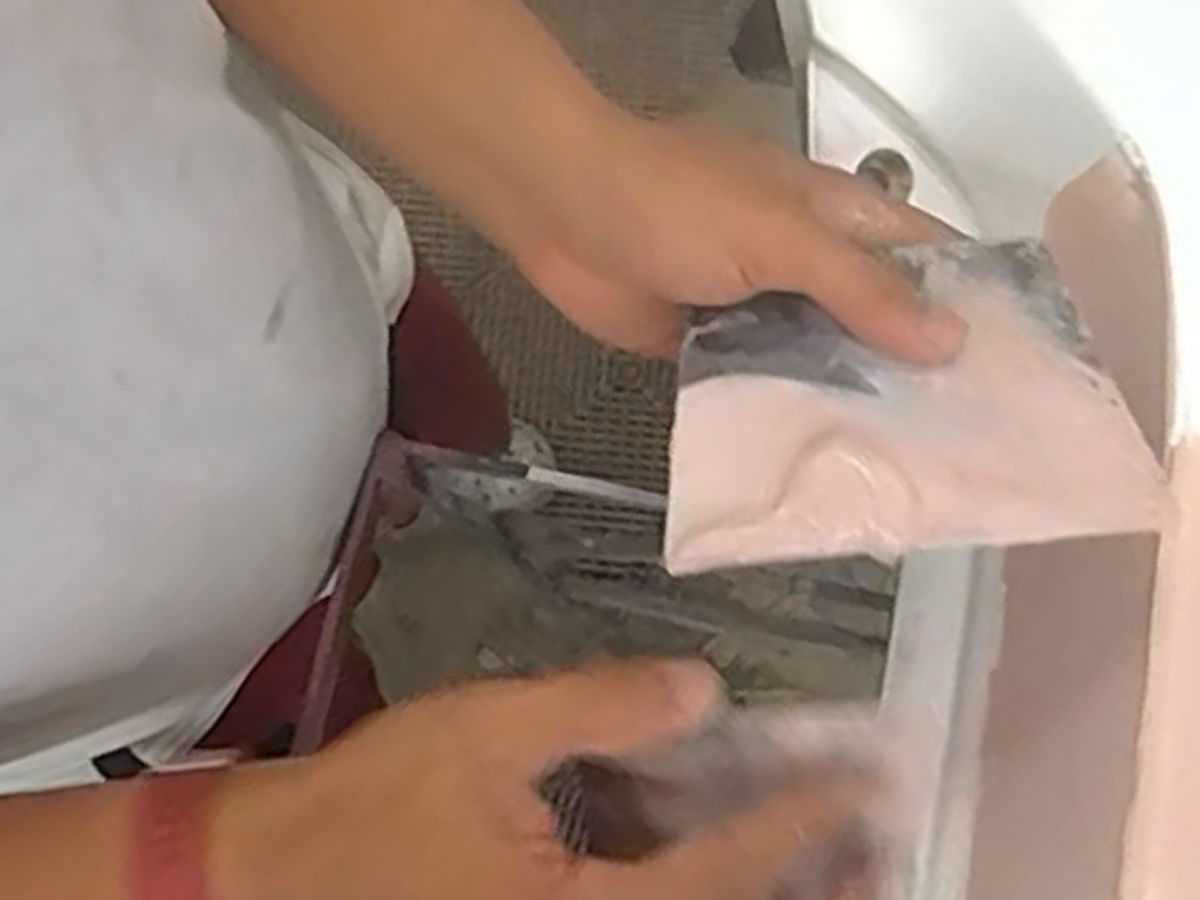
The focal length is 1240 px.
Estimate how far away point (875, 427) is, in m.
0.365
